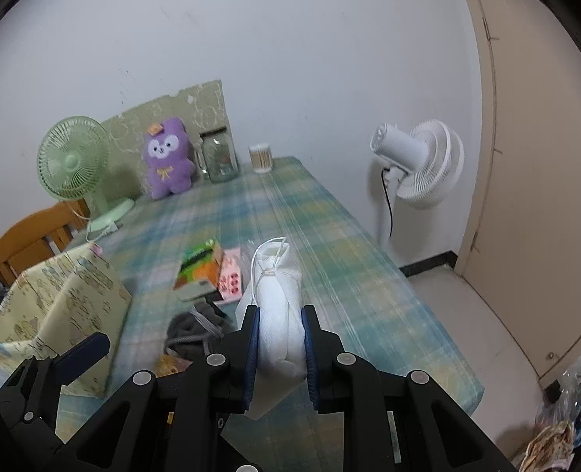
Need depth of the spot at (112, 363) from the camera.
around 18.2 cm
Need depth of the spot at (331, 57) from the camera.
around 58.0 cm
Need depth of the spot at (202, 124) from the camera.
around 61.3 cm
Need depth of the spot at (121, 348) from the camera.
around 20.1 cm
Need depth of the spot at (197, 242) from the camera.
around 36.7 cm
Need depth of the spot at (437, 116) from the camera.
around 73.2 cm
